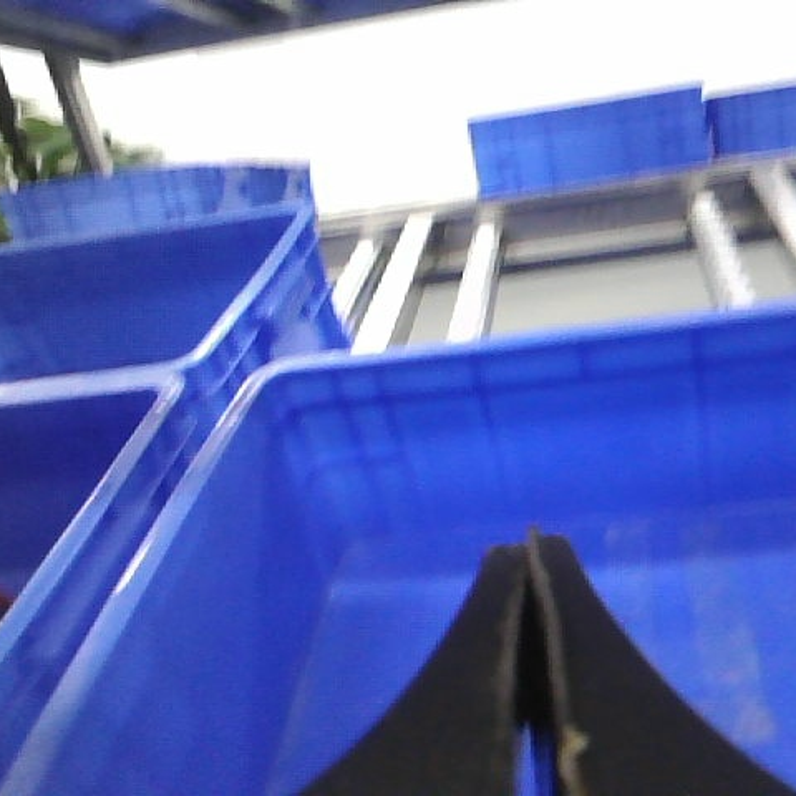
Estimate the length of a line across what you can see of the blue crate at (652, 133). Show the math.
Physical size ≈ 42.0 cm
Edges: (477, 161), (705, 127)
Size in the image = √((705 − 477)² + (161 − 127)²) = 231 px
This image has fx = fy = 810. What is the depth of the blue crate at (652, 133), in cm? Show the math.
Distance from the camera = focal length × physical size / size in the image = 810 × 42.0 / 231 = 147.3 cm
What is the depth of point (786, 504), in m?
0.567
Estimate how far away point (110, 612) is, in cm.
36.6
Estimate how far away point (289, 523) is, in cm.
53.0
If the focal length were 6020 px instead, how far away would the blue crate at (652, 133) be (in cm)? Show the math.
Distance from the camera = focal length × physical size / size in the image = 6020 × 42.0 / 231 = 1094.5 cm
